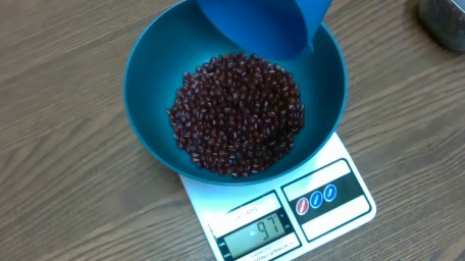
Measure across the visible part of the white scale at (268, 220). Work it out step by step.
True span ≈ 15.1 cm
Edge pixels: (205, 233), (354, 166)
Apparent span = √((354 − 205)² + (233 − 166)²) = 163 px
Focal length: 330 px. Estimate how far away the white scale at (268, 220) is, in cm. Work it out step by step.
Depth = focal length × true span / apparent span = 330 × 15.1 / 163 = 30.6 cm
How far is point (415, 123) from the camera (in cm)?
34.0
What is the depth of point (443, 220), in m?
0.311
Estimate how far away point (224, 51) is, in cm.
31.8
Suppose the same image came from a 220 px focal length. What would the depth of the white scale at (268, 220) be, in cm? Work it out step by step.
Depth = focal length × true span / apparent span = 220 × 15.1 / 163 = 20.4 cm
